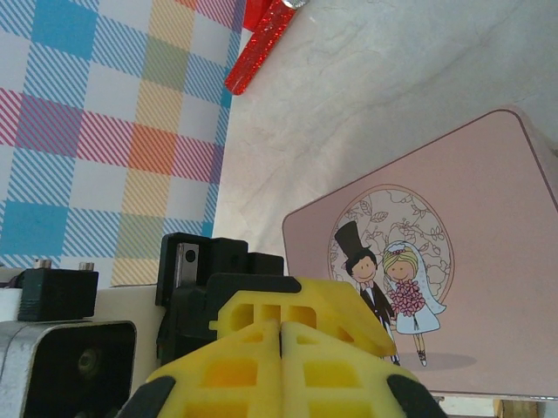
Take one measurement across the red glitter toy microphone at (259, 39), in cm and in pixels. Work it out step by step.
Physical size ≈ 3.9 cm
Opposite edges: (253, 34), (272, 48)
Apparent size = √((272 - 253)² + (48 - 34)²) = 24 px
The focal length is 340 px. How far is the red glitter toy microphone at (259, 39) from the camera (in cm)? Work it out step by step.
Depth = focal length × physical size / apparent size = 340 × 3.9 / 24 = 55.2 cm
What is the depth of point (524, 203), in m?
0.207
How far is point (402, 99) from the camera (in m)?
0.382
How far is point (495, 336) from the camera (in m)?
0.211
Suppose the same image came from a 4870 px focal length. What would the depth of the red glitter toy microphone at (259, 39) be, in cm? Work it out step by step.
Depth = focal length × physical size / apparent size = 4870 × 3.9 / 24 = 791.4 cm
